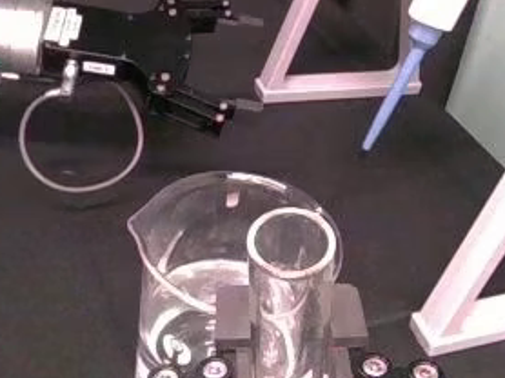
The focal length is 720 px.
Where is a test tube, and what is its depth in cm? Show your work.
Position in the image: (293, 242)
Endpoints: (253, 329), (327, 329)
Apparent size = 327 − 253 = 74 px
Actual size ≈ 1.5 cm
Distance from the camera = focal length × actual size / apparent size = 720 × 1.5 / 74 = 14.6 cm
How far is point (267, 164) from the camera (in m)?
0.584
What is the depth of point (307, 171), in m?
0.584
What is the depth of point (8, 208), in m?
0.498
